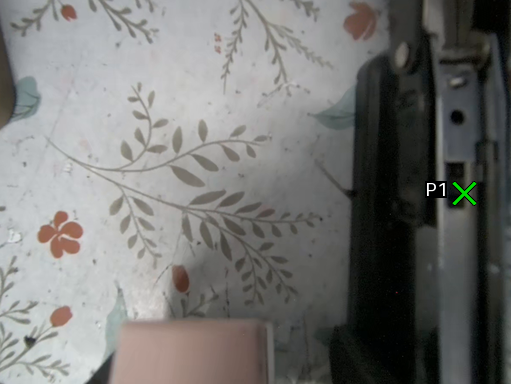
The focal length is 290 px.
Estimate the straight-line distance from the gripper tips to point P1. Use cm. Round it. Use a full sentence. From the end effector fingertips to point P1 it is 8 centimeters.
